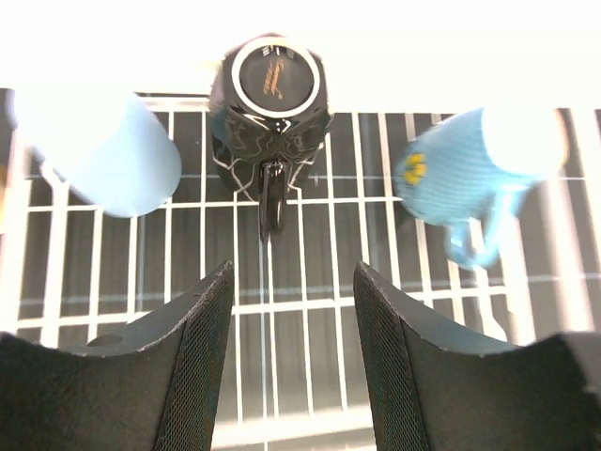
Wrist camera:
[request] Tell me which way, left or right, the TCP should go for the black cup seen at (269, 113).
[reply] Left
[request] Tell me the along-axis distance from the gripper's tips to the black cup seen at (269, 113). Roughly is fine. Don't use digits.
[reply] Nine centimetres
